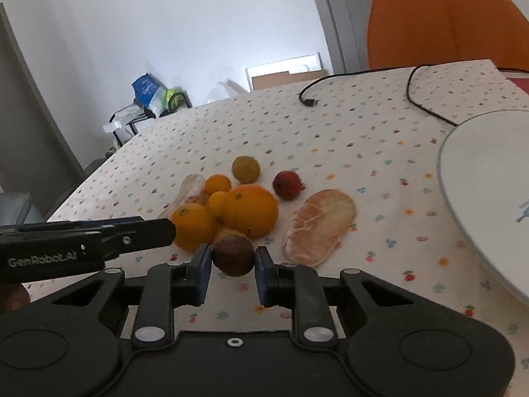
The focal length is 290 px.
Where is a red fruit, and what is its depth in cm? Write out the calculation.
Pixel: (287, 184)
Opposite edges: (276, 174), (298, 196)
Apparent size = √((298 - 276)² + (196 - 174)²) = 31 px
Real size ≈ 2.5 cm
Distance from the camera = focal length · real size / apparent size = 290 · 2.5 / 31 = 23.4 cm
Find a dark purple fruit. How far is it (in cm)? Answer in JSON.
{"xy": [233, 256], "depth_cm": 12.2}
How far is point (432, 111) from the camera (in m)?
0.26
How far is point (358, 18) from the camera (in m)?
1.24
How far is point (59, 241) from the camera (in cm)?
10.1
